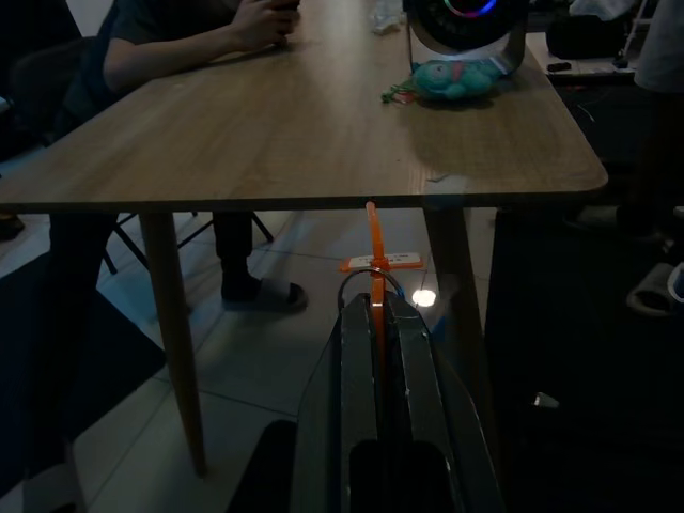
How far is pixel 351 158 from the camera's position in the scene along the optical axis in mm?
436

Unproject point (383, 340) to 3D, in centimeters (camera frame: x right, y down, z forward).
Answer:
(0.9, 1.9, 9.6)

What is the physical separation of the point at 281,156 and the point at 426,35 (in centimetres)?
20.5

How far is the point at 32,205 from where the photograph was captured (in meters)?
0.466

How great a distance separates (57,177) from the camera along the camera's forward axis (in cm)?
51.1

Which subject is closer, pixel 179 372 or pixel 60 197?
pixel 60 197

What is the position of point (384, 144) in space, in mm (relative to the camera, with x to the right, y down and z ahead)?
(43, -115, 448)

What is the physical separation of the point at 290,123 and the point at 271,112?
0.054 m

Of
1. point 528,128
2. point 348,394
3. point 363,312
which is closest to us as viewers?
point 348,394

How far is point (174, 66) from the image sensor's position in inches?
30.76

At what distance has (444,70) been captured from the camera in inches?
19.14

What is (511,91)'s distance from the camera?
1.674 ft

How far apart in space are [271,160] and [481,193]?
0.726 ft

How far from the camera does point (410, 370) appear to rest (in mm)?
77

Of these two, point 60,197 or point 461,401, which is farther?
point 60,197

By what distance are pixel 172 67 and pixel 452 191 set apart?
649mm

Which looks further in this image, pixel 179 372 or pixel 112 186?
pixel 179 372

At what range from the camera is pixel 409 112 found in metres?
0.500

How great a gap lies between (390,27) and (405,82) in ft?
1.216

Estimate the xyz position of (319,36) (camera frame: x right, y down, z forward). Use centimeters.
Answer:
(-5.0, -44.9, 88.2)

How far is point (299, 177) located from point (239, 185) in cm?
6.1

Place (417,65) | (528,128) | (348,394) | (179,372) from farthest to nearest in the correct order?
(179,372) → (417,65) → (528,128) → (348,394)

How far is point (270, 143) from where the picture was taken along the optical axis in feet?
1.615
